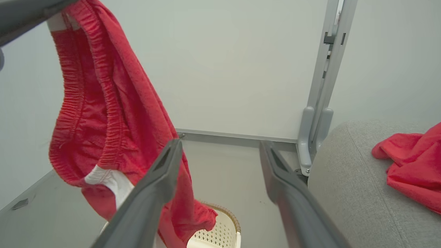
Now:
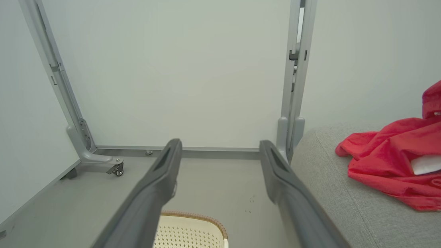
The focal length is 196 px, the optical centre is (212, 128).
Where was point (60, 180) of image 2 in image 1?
hidden
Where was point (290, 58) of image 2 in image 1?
[324, 42]
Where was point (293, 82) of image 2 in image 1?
[325, 70]
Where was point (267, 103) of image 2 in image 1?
[293, 91]
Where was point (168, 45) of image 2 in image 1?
[190, 22]
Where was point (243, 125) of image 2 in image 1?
[264, 113]
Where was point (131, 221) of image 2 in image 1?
on the gripper
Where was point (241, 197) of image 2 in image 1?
[256, 188]
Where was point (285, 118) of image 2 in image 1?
[311, 108]
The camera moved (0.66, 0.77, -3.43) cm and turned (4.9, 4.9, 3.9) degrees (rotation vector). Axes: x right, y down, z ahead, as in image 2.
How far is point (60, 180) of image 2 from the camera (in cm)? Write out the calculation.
Same point in image 1: hidden, so can't triangulate
Estimated depth ≈ 91.4 cm
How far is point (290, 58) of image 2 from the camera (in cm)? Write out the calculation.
Same point in image 1: (324, 42)
Lens distortion: small
With the camera's turn undone = (324, 42) rotated by (-4.9, -4.9, -3.9) degrees = (295, 58)
Disparity in x = 295 - 290 = 5 px, too small to triangulate
Estimated depth ≈ 72.0 cm
